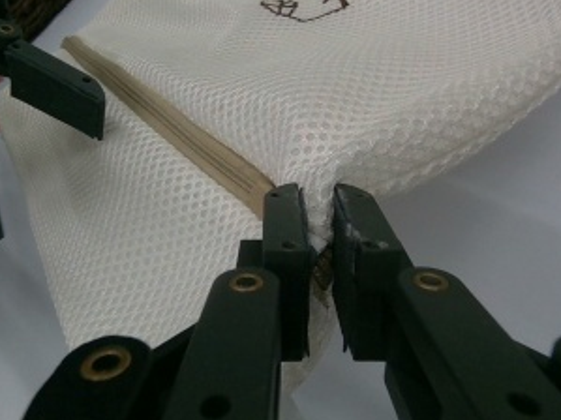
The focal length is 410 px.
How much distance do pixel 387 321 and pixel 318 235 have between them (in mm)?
30

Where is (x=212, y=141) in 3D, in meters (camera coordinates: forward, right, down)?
(0.151, -0.025, -0.025)

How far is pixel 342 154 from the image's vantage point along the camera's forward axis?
0.105m

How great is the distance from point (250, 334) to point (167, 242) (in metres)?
0.092

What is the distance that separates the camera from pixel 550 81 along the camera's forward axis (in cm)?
12.4

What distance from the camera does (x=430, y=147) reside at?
0.370ft

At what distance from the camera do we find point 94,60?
21.8cm

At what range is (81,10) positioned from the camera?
324mm

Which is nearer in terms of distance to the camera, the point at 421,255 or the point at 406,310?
the point at 406,310

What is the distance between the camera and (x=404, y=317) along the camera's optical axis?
0.219 feet

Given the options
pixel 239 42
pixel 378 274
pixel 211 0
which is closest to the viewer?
pixel 378 274

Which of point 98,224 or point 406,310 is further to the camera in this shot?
point 98,224

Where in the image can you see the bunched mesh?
[364, 94]

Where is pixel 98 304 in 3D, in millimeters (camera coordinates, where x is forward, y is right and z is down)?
(149, -66, 34)

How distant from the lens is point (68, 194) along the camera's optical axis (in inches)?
7.39

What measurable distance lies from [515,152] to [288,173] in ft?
0.322

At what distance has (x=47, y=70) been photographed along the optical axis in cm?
14.9

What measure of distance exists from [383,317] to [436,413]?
1.9 centimetres
